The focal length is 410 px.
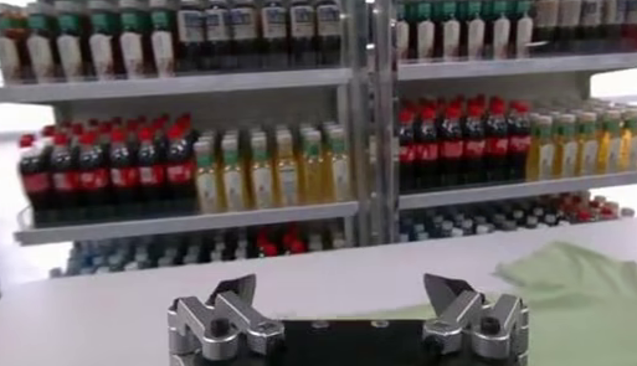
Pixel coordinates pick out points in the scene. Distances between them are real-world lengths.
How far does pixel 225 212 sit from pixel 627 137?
1234 millimetres

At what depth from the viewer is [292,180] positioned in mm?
1126

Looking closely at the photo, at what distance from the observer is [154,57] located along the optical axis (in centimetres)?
105.1

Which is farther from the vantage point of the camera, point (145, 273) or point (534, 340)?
point (145, 273)

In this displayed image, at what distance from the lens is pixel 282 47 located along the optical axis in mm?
1092

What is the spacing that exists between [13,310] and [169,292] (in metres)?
0.200

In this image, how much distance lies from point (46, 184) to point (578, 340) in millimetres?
1163

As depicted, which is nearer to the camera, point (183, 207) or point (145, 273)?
point (145, 273)

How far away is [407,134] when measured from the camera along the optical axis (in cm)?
115.3

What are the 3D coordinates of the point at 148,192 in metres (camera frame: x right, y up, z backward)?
(-0.453, -0.026, -1.085)

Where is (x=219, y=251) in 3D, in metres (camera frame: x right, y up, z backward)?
(-0.302, -0.207, -1.239)

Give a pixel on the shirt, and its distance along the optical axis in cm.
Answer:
(615, 308), 47.5 cm

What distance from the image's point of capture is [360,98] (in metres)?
1.075

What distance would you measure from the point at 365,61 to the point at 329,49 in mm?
153

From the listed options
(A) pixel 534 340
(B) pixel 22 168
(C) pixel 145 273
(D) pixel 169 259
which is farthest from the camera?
(D) pixel 169 259

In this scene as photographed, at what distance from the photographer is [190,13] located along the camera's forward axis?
101.5cm

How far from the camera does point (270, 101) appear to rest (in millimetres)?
1392

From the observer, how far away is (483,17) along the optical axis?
3.810 ft
